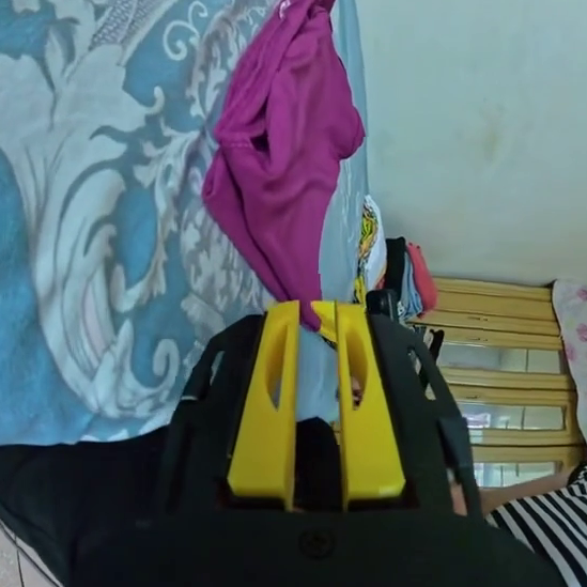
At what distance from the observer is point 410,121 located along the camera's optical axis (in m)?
1.053

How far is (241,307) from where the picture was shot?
0.763ft

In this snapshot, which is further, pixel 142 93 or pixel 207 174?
pixel 207 174

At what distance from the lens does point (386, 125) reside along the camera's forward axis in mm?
1104

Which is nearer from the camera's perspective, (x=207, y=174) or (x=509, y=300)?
(x=207, y=174)

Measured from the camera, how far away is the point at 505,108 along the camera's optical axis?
84.9cm

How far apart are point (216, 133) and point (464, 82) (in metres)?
1.132

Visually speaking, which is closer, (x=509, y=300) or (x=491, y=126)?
(x=491, y=126)

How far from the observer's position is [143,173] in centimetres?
12.5

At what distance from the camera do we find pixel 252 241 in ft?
0.742

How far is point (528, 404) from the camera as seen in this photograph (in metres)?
1.599

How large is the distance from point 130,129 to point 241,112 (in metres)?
0.088

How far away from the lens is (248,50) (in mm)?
198

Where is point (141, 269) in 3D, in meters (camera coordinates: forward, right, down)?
(0.125, -0.068, -0.011)

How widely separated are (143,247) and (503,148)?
1.444 metres

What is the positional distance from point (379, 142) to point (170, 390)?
1340mm

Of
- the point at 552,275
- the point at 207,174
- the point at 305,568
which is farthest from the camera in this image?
the point at 552,275

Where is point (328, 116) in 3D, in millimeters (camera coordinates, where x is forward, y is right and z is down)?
(383, 46, -250)

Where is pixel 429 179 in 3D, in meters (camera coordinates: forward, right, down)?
(1.321, 0.650, -0.569)

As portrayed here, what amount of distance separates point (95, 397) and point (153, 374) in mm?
34

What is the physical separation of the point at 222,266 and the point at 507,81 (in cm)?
121.9

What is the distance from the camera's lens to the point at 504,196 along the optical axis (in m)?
1.263

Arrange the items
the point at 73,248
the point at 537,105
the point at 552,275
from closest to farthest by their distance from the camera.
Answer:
the point at 73,248 < the point at 537,105 < the point at 552,275
